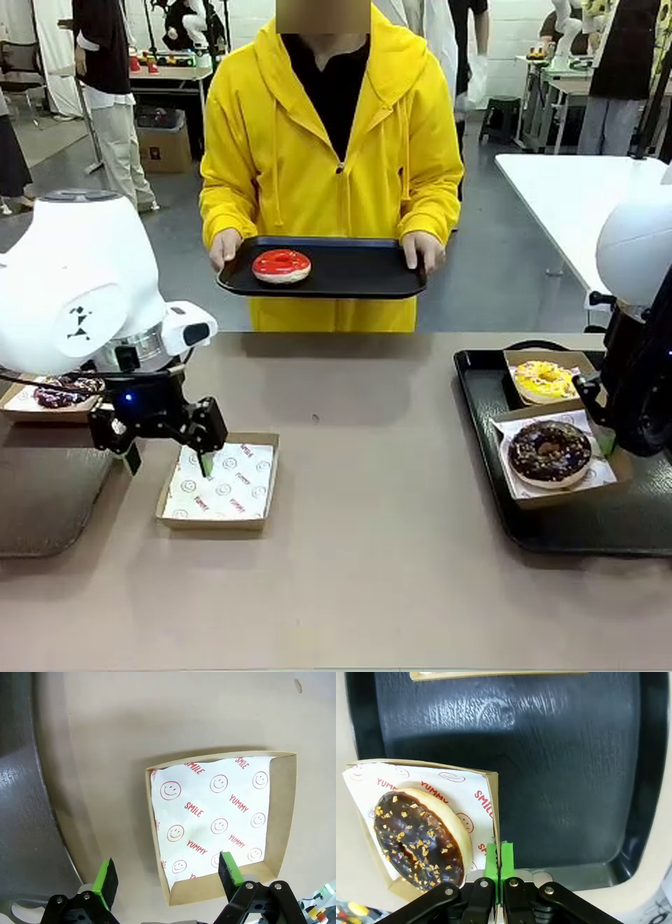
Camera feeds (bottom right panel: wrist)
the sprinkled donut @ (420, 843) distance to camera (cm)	14.2
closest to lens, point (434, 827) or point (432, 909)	point (432, 909)
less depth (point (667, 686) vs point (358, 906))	point (667, 686)
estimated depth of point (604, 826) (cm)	22.9
